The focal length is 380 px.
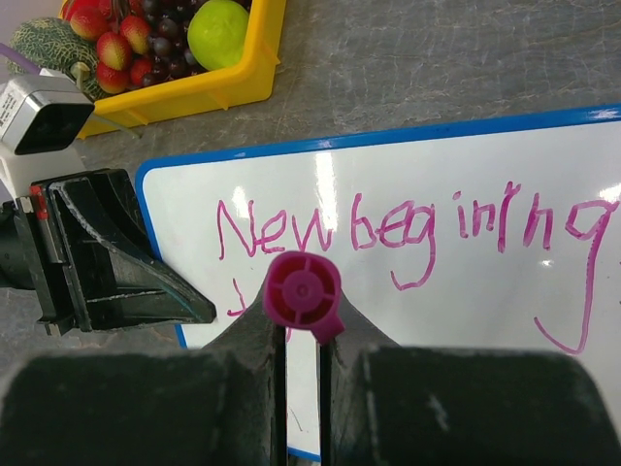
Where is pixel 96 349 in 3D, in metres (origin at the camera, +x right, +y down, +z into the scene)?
(-0.231, 0.127, 0.409)

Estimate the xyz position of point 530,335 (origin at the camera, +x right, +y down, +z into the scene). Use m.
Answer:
(0.099, 0.045, 0.167)

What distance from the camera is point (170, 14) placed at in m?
0.441

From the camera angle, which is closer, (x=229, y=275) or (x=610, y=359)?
(x=610, y=359)

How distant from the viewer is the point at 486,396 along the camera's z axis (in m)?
0.032

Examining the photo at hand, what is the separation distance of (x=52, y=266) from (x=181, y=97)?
0.777 ft

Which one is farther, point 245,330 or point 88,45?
point 88,45

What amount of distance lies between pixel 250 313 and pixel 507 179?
0.115 m

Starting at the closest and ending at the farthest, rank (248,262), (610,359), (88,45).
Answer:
(610,359) < (248,262) < (88,45)

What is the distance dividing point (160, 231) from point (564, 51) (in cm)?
32.5

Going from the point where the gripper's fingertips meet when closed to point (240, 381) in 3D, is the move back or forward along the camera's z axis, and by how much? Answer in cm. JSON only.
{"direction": "back", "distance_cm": 10.7}

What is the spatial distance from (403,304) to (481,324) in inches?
1.45

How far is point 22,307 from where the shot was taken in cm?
48.7

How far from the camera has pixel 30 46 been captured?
1.408ft

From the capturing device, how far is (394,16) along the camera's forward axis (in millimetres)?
365

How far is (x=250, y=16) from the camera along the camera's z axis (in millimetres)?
359

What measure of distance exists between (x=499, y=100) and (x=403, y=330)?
213mm

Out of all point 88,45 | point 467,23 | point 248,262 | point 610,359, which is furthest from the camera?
point 88,45

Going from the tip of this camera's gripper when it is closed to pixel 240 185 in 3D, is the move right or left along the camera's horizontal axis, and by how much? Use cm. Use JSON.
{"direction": "left", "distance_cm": 3.5}

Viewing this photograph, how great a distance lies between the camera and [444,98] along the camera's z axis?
0.318 m

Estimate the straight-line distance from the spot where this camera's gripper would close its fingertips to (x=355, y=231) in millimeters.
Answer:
49

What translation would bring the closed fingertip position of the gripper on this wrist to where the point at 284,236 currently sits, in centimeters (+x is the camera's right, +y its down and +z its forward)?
(-1.1, -1.7, 5.6)

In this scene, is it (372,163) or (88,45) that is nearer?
(372,163)

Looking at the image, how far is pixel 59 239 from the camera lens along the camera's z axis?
8.96 inches

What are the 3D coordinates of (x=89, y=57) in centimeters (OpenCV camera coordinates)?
(-26.8, -21.5, 45.8)

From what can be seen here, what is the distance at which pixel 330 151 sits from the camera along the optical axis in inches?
7.04

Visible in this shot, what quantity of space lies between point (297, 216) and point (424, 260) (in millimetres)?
67
